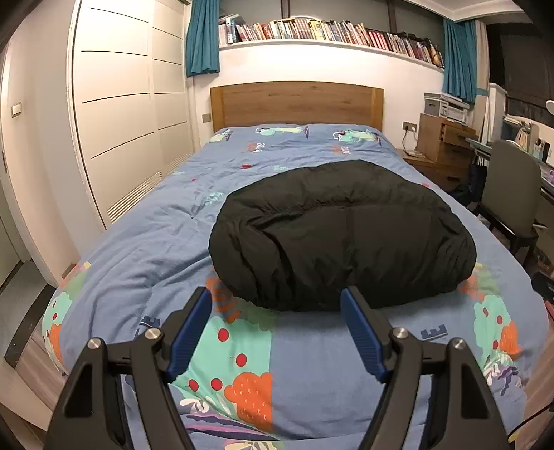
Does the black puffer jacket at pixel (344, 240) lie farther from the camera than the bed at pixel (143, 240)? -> No
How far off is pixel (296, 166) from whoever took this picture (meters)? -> 1.022 m
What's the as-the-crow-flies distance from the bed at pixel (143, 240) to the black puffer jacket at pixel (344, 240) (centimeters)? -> 49.5 cm
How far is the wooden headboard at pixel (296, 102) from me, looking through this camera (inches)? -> 67.0 in
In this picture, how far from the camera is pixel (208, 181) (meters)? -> 0.872 m
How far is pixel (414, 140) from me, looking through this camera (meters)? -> 1.806 m
